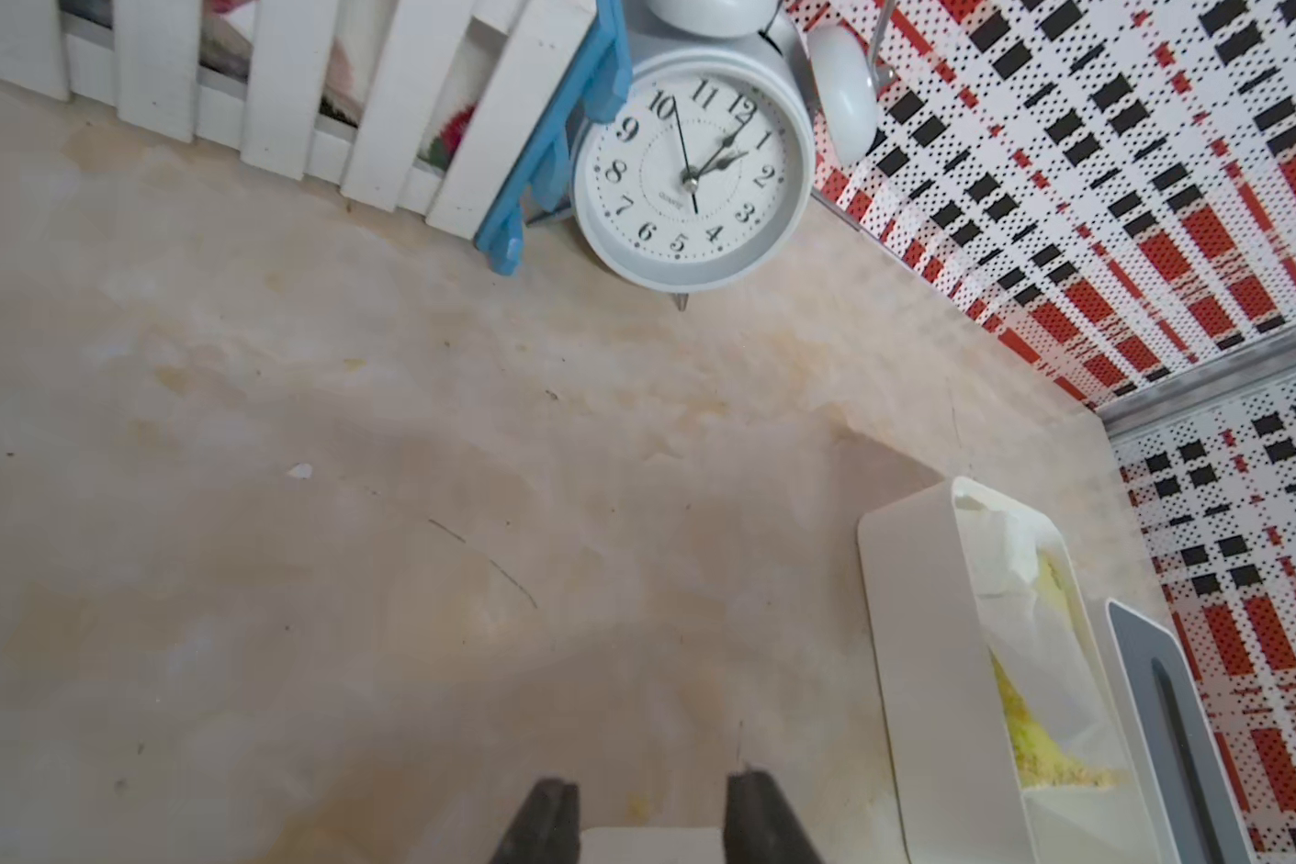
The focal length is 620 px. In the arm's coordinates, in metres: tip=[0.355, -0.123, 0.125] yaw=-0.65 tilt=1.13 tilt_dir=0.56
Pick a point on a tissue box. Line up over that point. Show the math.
Tissue box: pixel (989, 848)
Going straight down, the gripper lands at: (410, 834)
Offset right in the image ≈ 0.234 m
Offset up in the image ≈ -0.003 m
Image right, in the arm's axes = (cos(yaw), sin(yaw)) = (cos(-0.65), sin(-0.65)) = (0.796, -0.605)
Image up, in the arm's axes = (-sin(yaw), cos(yaw)) = (0.605, 0.796)
Move = offset right × image right + offset up × image up = 0.234 × (0.796, -0.605) + (-0.003) × (0.605, 0.796) = (0.184, -0.144) m
Target = tip + move = (0.355, -0.123) + (0.184, -0.144) = (0.539, -0.267) m
Distance to move = √(0.184² + (-0.144)²) = 0.234 m
Already lined up (within 0.02 m)? 0.234 ≥ 0.02, so no
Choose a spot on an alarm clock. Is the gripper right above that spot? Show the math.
Alarm clock: pixel (695, 175)
Going straight down, the gripper lands at: (410, 834)
Offset right in the image ≈ 0.052 m
Offset up in the image ≈ 0.226 m
Image right, in the arm's axes = (cos(yaw), sin(yaw)) = (cos(-0.65), sin(-0.65)) = (0.796, -0.605)
Image up, in the arm's axes = (-sin(yaw), cos(yaw)) = (0.605, 0.796)
Move = offset right × image right + offset up × image up = 0.052 × (0.796, -0.605) + 0.226 × (0.605, 0.796) = (0.178, 0.148) m
Target = tip + move = (0.355, -0.123) + (0.178, 0.148) = (0.533, 0.025) m
Distance to move = √(0.178² + 0.148²) = 0.231 m
Lined up (within 0.02 m)? 0.231 ≥ 0.02, so no
